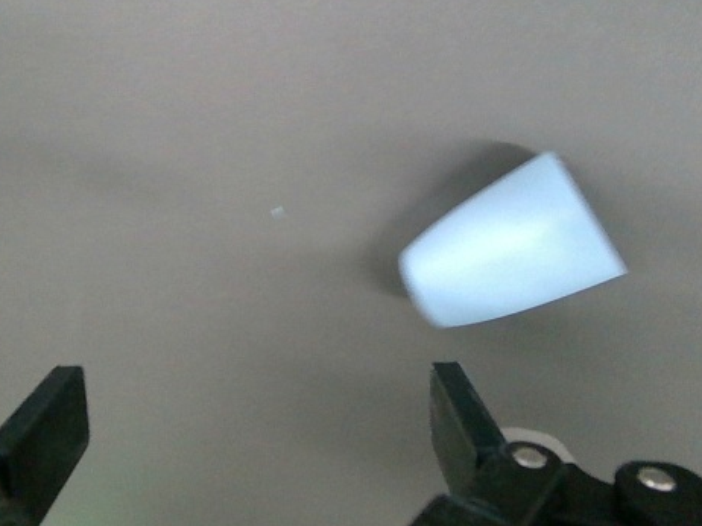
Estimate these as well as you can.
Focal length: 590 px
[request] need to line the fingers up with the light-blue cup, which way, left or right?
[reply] right
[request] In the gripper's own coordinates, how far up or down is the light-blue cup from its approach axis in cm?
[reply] up 1.4 cm
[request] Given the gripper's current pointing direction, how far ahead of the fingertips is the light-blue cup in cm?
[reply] about 15.2 cm
